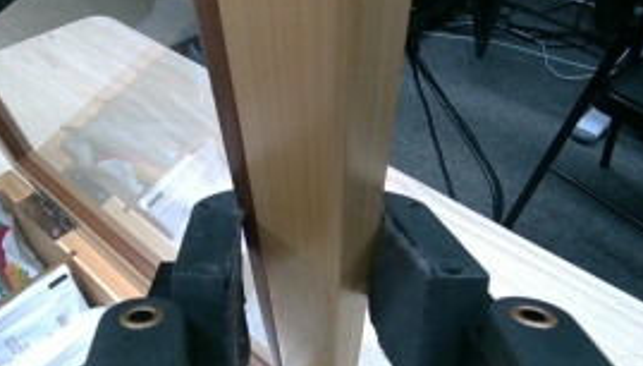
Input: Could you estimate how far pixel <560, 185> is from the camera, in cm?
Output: About 140.9 cm
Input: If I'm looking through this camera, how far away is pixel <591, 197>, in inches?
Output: About 54.4 in
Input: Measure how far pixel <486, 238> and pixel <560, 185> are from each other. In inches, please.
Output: About 44.7 in
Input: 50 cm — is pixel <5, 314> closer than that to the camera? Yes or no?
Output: Yes
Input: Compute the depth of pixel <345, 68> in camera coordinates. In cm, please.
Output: About 6.3 cm
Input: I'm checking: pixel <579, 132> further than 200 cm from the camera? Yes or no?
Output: No
